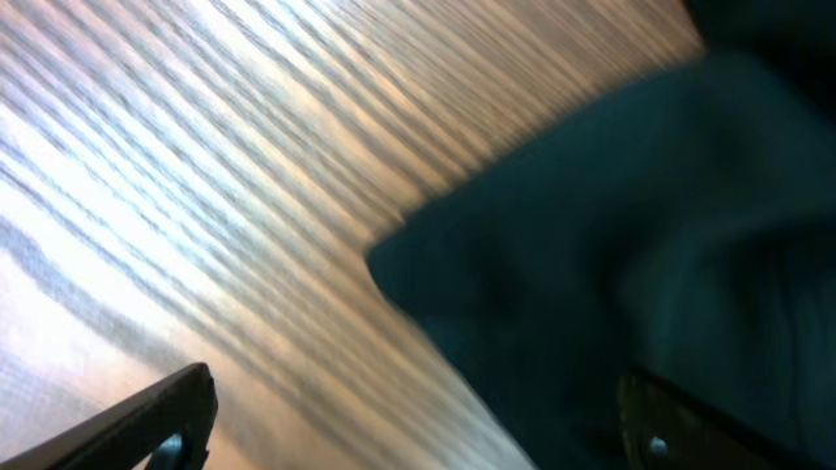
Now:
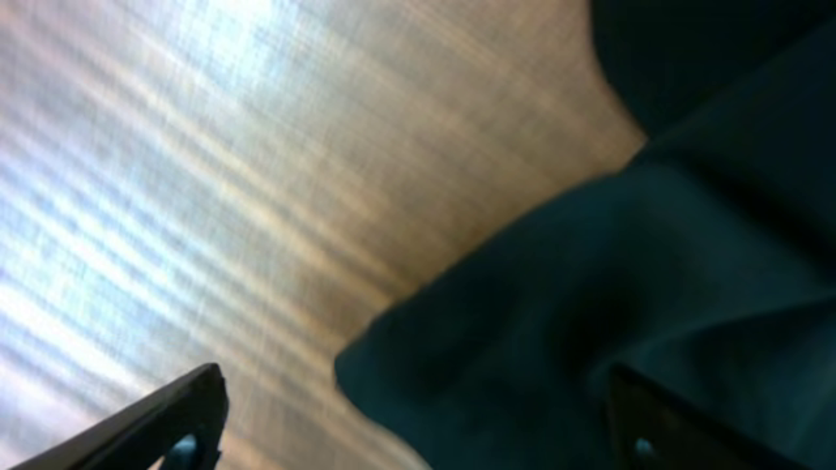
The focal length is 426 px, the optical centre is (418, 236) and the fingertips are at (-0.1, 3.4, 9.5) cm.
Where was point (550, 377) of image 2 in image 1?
[579, 289]
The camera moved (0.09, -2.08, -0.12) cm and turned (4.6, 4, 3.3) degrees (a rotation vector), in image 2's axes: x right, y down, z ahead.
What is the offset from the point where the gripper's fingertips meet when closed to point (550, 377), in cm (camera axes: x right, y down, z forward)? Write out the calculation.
Match in image 1: (579, 289)
Lens distortion: small
Corrected for the turn = (579, 289) rotated by (-4.6, -4, -3.3) degrees = (551, 314)
Shift in y = 314 - 377 = -63 px
Pixels from centre = 314 - 236 = 78 px
Depth = (focal length · move down - pixels from centre · move ahead) / shift = (426 · (-2.08) - 78 · (-0.12)) / (-63) = (-886.08 - (-9.36)) / (-63) = -876.72 / (-63) = 13.9 cm
Right of the camera = (x - centre x) · depth / focal length = (550 - 418) · 13.9 / 426 = 4.3 cm
Down from the camera = (y - centre y) · depth / focal length = (377 - 236) · 13.9 / 426 = 4.6 cm
From the fingertips = (right, down, depth) - fingertips = (4.3, 4.6, 13.9) - (-0.1, 3.4, 9.5) = (4.4, 1.2, 4.4) cm
Between the fingers? no
